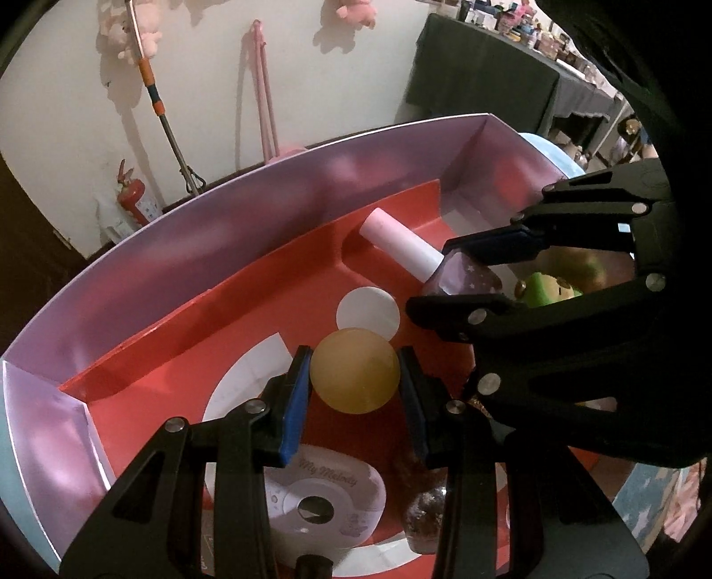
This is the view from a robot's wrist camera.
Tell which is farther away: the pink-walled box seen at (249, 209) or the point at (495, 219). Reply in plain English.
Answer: Probably the point at (495, 219).
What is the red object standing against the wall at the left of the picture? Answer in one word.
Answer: Extinguisher
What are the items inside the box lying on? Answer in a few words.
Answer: A red lining
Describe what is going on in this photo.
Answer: Two black grippers reach into an open box that holds several small items. One has a round, yellowish-orange object between its jaws, and the other is on a bottle with a pale cap. Behind the box are a white wall and a cloth-covered table with clutter on it.
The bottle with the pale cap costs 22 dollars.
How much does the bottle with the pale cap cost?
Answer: It costs 22 dollars.
